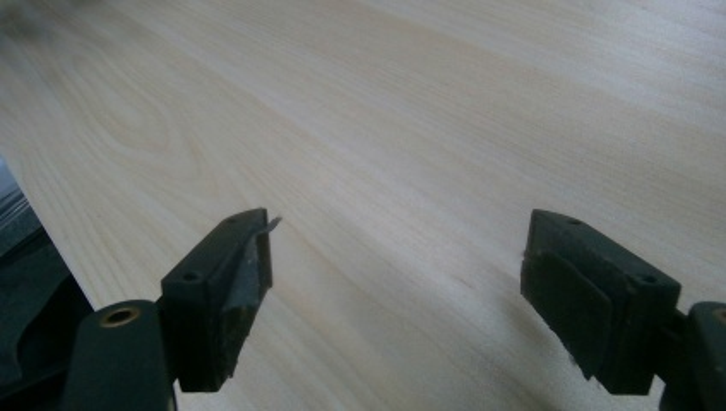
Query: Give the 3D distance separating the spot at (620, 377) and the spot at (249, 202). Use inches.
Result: 5.3 inches.
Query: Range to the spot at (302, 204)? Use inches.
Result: 6.0 inches.
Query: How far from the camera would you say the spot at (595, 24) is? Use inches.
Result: 6.5 inches.
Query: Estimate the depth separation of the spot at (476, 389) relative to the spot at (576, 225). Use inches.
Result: 1.1 inches.
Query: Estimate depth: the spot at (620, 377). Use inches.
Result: 2.7 inches.
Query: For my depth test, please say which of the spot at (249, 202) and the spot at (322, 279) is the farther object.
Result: The spot at (249, 202).
